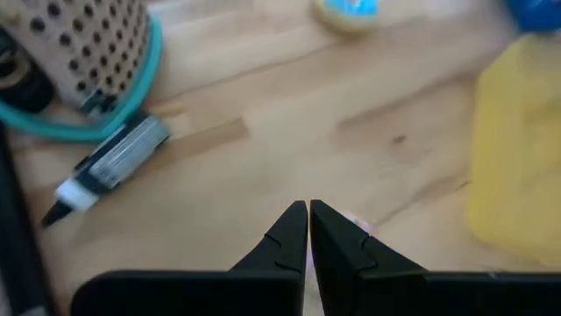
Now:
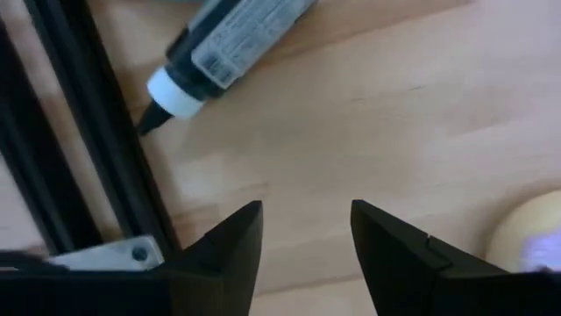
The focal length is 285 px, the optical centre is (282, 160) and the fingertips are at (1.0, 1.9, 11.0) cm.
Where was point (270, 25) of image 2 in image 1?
[139, 150]
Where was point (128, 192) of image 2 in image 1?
[24, 274]
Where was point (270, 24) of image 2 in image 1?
[139, 149]
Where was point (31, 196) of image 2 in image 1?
out of view
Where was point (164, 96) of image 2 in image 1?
[69, 195]
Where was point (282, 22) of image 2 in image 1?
[147, 149]
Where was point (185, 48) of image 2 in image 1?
[86, 165]
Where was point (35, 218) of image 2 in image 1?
out of view
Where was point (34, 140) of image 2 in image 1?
out of view
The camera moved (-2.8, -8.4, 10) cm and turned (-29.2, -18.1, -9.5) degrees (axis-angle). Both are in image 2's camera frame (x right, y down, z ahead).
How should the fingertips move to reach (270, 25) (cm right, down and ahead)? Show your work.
Match in image 1: (139, 150)
Lens distortion: small
With the camera's turn undone = (139, 150) rotated by (29.2, 18.1, 9.5) degrees = (242, -22)
Shift in y = -22 − 25 = -47 px
Pixels from centre = -22 − 160 = -182 px
Depth = (focal length × move down − pixels from centre × move ahead) / shift = (285 × (-8.4) − (-182) × 10) / (-47) = (-2394 − (-1820)) / (-47) = -574 / (-47) = 12.2 cm
Right of the camera = (x − centre x) × depth / focal length = (270 − 282) × 12.2 / 285 = -0.5 cm
Down from the camera = (y − centre y) × depth / focal length = (25 − 160) × 12.2 / 285 = -5.8 cm
Offset = (right, down, depth) − fingertips = (-0.5, -5.8, 12.2) − (1.0, 1.9, 11.0) = (-1.5, -7.7, 1.2) cm
Between the fingers? no
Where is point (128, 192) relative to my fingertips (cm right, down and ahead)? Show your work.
Match in image 1: (24, 274)
Lens distortion: small
With the camera's turn undone = (24, 274) rotated by (29.2, 18.1, 9.5) degrees = (159, 88)
Shift in y = 88 − 192 = -104 px
Pixels from centre = 88 − 160 = -72 px
Depth = (focal length × move down − pixels from centre × move ahead) / shift = (285 × (-8.4) − (-72) × 10) / (-104) = (-2394 − (-720)) / (-104) = -1674 / (-104) = 16.1 cm
Right of the camera = (x − centre x) × depth / focal length = (128 − 282) × 16.1 / 285 = -8.7 cm
Down from the camera = (y − centre y) × depth / focal length = (192 − 160) × 16.1 / 285 = 1.8 cm
Offset = (right, down, depth) − fingertips = (-8.7, 1.8, 16.1) − (1.0, 1.9, 11.0) = (-9.7, -0.1, 5.1) cm
Between the fingers? no
